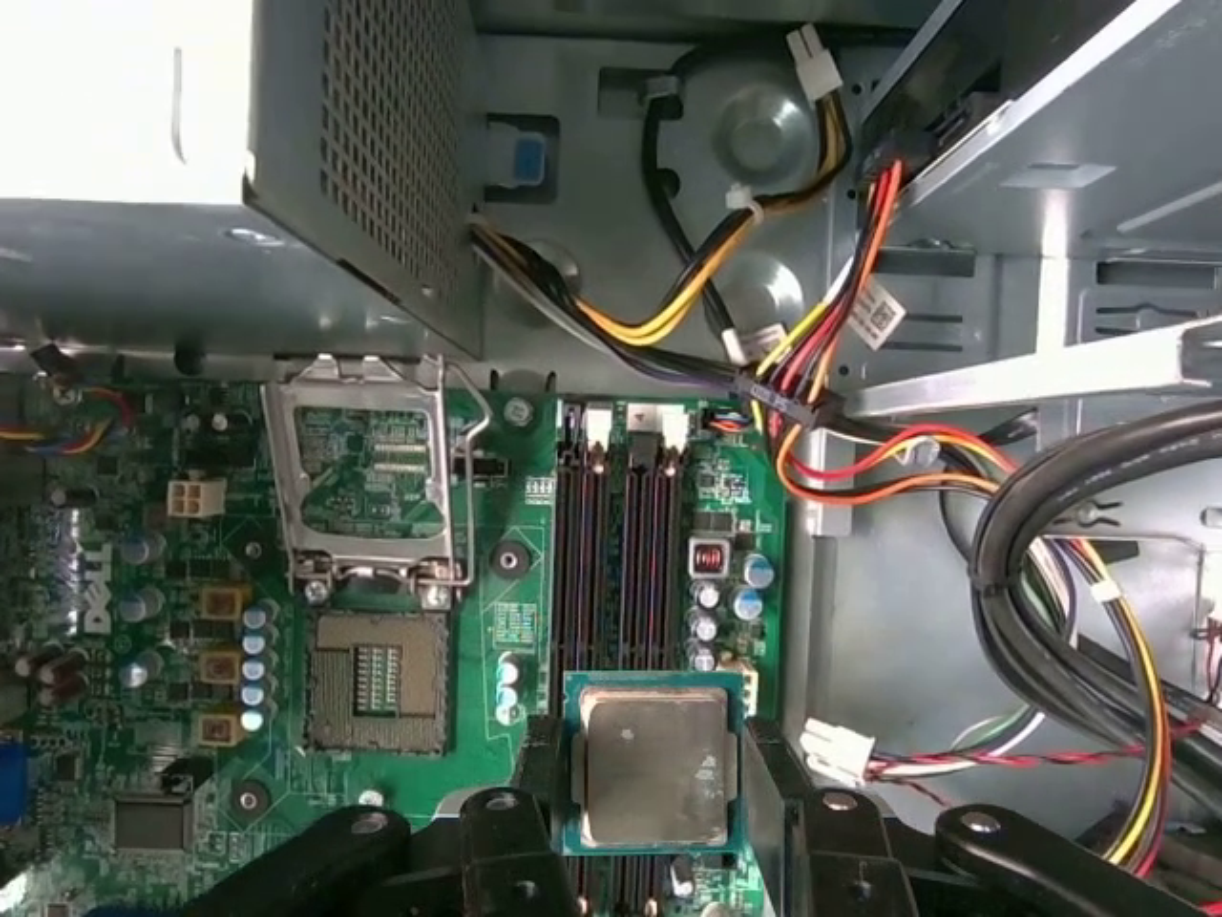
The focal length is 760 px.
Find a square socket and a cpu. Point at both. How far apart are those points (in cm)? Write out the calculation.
Square socket: pixel (377, 677), depth ≈ 22.0 cm
Cpu: pixel (648, 763), depth ≈ 15.5 cm
Gap across the image ≈ 7.6 cm
Depth gap = 22.0 − 15.5 = 6.5 cm
Total distance = √(gap across the image² + depth gap²) = √(7.6² + 6.5²) = 10.0 cm
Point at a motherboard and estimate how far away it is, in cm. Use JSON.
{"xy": [172, 633], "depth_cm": 21.9}
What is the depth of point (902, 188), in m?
0.186
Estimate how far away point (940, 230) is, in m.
0.205
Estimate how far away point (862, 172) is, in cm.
18.7
